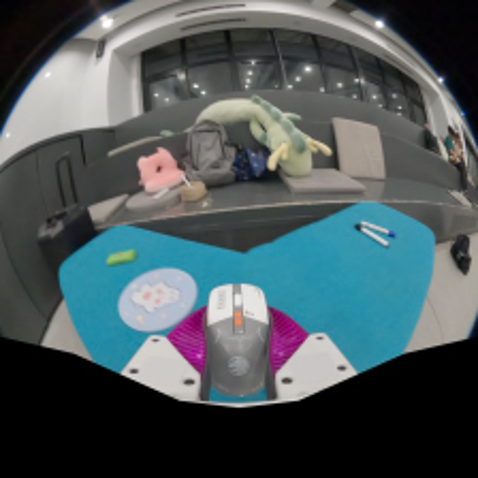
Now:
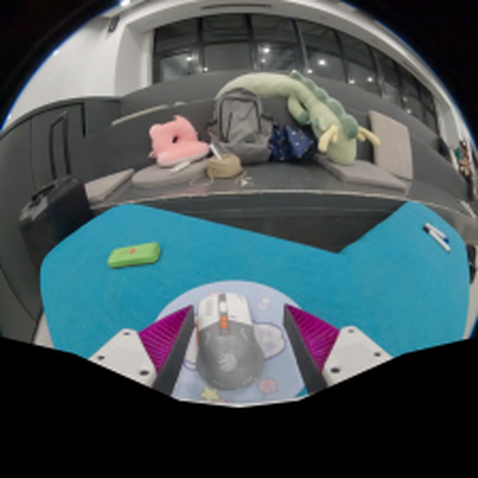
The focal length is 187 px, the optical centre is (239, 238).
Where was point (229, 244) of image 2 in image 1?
[175, 249]
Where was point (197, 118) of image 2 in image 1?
[176, 148]
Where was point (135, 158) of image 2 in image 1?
[129, 184]
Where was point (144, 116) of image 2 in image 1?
[133, 148]
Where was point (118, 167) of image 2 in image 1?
[115, 192]
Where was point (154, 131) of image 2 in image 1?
[141, 162]
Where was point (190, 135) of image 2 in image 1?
[171, 164]
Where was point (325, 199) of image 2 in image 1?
[266, 211]
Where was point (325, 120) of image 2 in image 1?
[276, 140]
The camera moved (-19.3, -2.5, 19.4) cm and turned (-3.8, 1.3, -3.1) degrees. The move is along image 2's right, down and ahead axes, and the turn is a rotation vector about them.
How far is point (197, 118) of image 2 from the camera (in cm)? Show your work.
In image 1: (176, 148)
Lens distortion: too large to triangulate
Depth ≈ 93.4 cm
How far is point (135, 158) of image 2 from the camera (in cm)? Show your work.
In image 1: (129, 184)
Lens distortion: too large to triangulate
Depth ≈ 103.8 cm
